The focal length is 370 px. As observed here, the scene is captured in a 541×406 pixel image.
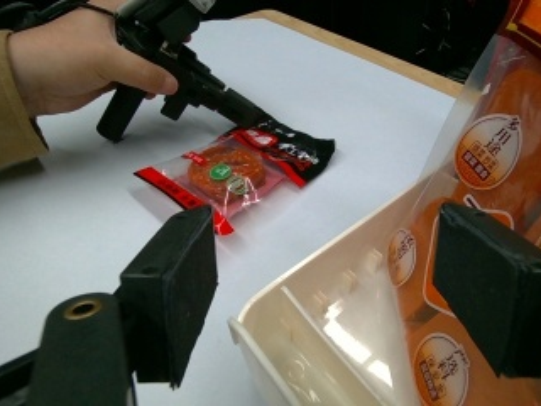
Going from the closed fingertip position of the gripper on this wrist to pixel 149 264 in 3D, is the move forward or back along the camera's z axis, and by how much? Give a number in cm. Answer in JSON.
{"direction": "back", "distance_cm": 4.1}

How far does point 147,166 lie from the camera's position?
0.348 metres

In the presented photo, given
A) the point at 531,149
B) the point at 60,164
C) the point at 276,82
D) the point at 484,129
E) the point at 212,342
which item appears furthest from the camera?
the point at 276,82

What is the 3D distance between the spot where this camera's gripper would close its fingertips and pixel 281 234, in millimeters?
171

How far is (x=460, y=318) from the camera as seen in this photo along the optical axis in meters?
0.085

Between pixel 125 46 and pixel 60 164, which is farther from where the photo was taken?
pixel 60 164

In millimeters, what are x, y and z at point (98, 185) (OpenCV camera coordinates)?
(-150, -16, 332)

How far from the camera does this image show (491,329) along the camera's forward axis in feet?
0.238

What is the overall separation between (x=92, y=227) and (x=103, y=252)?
30 mm

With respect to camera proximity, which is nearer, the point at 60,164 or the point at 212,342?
the point at 212,342

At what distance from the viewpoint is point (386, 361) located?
0.206 meters

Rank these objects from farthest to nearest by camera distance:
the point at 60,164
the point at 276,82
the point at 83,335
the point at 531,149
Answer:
the point at 276,82 > the point at 60,164 > the point at 531,149 > the point at 83,335

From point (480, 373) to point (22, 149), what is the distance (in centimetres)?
35.2

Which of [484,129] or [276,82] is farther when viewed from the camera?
[276,82]

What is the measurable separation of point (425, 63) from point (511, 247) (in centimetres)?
187.7

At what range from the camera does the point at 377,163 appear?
1.100ft

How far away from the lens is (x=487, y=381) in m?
0.139

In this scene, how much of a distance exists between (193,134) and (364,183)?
7.10 inches

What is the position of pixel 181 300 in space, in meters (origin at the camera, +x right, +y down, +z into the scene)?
(-0.017, 0.019, 0.073)

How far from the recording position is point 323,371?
0.195m

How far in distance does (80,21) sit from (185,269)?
0.295 meters

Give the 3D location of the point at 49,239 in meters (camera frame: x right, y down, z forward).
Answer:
(-0.168, 0.028, 0.291)

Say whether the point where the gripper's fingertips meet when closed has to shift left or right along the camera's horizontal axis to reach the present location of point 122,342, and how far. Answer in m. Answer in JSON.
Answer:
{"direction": "left", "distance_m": 0.039}

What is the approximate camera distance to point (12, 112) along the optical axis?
0.289 meters

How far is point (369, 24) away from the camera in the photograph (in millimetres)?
1505

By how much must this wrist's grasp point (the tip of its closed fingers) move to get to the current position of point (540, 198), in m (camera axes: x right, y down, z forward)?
(0.085, -0.008, 0.020)
